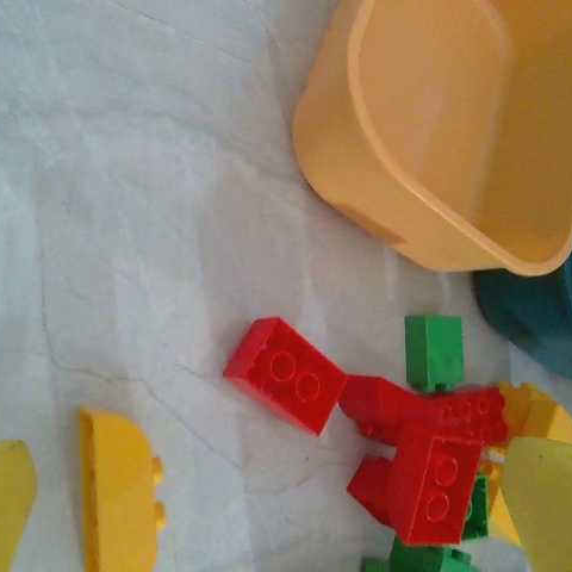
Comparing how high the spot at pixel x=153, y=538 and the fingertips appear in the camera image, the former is lower.
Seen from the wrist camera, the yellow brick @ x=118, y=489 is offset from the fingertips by 4.9 cm left.
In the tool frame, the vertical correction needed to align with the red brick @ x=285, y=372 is 5.0 cm down.
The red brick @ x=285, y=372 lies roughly 11.2 cm from the fingertips.
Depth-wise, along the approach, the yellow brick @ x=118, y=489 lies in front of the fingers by 4.2 cm.
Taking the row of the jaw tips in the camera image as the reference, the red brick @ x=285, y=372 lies above it.
